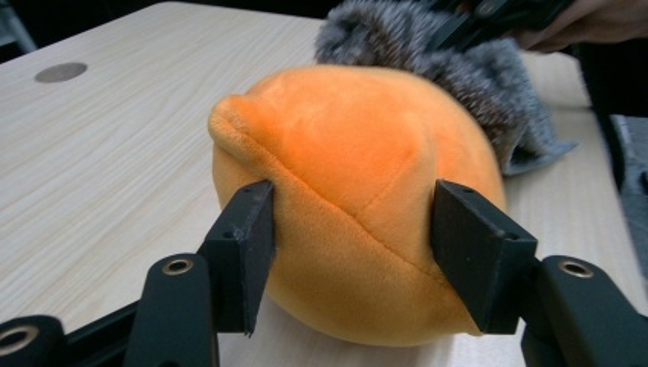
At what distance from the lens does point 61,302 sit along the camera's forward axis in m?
0.17

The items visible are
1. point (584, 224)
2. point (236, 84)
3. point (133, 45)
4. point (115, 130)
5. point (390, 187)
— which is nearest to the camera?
point (390, 187)

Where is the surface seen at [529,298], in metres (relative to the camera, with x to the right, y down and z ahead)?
(0.043, 0.024, 0.069)

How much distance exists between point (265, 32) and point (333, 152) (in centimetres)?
39.8

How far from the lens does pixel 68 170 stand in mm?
243

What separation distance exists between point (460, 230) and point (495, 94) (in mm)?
94

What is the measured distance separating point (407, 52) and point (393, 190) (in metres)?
0.09

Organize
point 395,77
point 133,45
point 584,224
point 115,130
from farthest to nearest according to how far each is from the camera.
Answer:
point 133,45, point 115,130, point 584,224, point 395,77

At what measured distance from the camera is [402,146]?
89 mm

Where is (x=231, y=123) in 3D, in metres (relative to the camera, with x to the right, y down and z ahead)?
(-0.026, -0.017, 0.092)

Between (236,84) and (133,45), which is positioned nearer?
(236,84)

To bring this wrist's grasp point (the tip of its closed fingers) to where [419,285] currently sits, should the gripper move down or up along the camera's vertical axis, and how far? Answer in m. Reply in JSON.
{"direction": "down", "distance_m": 0.020}

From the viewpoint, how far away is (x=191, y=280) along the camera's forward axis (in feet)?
0.20

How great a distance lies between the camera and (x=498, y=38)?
0.16m

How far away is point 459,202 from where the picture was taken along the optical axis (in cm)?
8.3

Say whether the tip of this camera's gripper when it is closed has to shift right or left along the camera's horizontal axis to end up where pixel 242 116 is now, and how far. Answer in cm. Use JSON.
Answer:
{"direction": "left", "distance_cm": 3.2}

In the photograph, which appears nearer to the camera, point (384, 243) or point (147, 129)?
point (384, 243)

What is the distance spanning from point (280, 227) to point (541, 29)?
0.17 m

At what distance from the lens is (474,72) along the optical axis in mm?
152

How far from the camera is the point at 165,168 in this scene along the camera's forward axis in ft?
0.80

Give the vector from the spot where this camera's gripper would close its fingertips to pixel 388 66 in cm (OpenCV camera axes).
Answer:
(2.1, -6.3, 4.2)

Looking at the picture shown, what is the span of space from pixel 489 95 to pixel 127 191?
0.23m

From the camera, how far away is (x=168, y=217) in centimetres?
20.9

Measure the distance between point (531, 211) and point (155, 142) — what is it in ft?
0.91

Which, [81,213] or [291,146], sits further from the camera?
[81,213]

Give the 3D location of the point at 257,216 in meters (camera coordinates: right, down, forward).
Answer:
(-0.016, 0.008, 0.078)

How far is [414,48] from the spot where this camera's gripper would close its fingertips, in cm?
8.4
